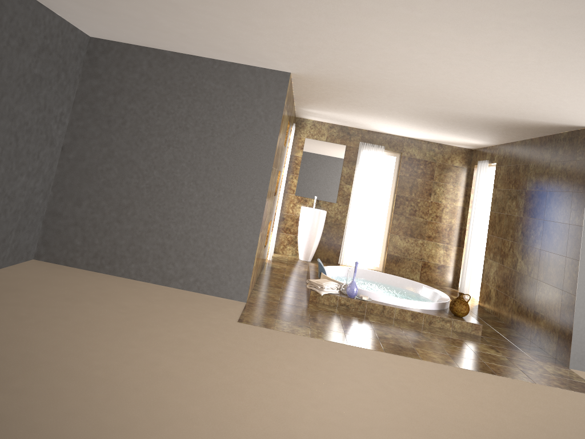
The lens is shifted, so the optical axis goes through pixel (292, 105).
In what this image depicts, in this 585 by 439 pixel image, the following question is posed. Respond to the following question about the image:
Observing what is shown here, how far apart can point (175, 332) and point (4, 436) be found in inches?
69.4

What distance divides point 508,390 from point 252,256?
2.60m

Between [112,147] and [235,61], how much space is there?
1648 millimetres

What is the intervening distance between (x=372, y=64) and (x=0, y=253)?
391cm

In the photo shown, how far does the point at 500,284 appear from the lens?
6930 millimetres

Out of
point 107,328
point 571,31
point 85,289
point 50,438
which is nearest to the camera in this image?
point 50,438

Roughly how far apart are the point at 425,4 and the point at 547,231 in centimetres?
429

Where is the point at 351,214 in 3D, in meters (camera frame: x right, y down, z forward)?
(1.07, 1.97, 9.00)

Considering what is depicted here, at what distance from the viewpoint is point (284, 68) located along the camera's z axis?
536 centimetres

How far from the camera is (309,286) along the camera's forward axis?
5.86m

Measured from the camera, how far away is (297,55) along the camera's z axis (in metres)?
4.70

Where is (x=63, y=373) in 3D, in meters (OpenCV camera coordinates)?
(-1.33, 1.56, 2.87)

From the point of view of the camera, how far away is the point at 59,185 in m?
5.39

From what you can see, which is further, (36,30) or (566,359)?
(566,359)

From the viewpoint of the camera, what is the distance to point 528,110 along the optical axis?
17.0ft

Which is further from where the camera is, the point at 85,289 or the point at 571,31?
the point at 85,289

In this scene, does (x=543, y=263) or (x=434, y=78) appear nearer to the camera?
(x=434, y=78)

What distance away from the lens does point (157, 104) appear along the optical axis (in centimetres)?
550

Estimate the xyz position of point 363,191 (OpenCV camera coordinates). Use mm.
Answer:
(1301, 1570, 9031)

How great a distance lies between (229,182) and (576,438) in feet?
11.8

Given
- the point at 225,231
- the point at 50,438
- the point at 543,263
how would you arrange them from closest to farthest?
the point at 50,438, the point at 225,231, the point at 543,263

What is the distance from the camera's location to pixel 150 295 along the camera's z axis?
15.7 feet

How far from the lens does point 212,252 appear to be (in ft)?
17.2
